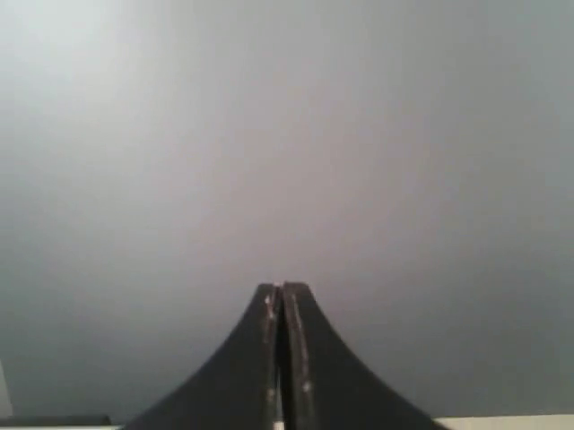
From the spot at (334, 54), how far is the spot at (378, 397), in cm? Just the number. 56.6
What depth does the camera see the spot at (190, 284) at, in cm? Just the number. 68.4
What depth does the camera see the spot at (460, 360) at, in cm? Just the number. 70.4
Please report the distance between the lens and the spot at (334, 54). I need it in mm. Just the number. 588
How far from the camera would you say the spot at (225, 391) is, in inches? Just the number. 2.7
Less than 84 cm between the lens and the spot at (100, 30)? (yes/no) yes
